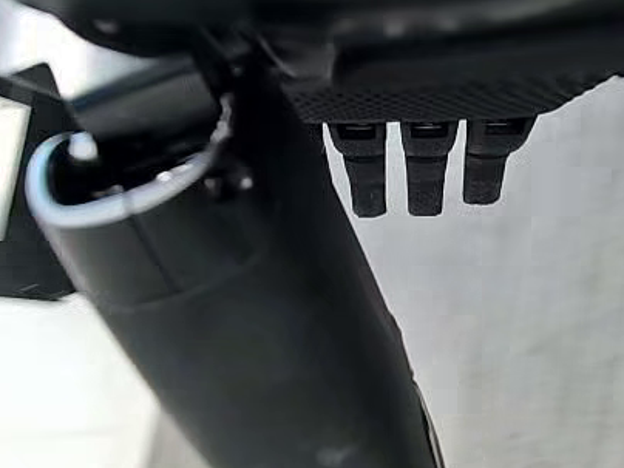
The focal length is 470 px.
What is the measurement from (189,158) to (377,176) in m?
0.112

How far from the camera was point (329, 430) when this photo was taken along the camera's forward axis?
0.065 metres

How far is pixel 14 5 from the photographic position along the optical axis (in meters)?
0.057

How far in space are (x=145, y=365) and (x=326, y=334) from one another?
0.075 feet

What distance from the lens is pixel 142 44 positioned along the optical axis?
5.4cm

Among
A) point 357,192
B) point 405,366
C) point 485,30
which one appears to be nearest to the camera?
point 485,30

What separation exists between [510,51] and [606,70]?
0.014 m

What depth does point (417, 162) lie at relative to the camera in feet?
0.509

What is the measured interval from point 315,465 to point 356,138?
0.306 feet

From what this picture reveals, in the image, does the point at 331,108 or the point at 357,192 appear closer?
the point at 331,108

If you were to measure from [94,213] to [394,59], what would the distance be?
0.120ft

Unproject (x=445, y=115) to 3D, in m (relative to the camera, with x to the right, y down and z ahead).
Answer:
(0.028, -0.025, 0.094)

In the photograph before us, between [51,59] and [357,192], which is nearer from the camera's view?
[51,59]

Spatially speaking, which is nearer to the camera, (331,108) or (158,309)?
(158,309)

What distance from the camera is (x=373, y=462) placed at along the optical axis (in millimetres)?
70

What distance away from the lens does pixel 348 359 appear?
6.3cm

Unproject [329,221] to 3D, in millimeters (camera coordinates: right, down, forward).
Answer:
(2, -2, 62)

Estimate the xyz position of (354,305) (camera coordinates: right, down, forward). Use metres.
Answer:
(0.006, 0.010, 0.065)

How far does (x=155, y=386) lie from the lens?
6.5cm

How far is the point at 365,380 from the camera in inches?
2.59

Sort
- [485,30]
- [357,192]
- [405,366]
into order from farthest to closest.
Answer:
[357,192] > [405,366] > [485,30]

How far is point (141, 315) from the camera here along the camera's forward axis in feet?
0.190
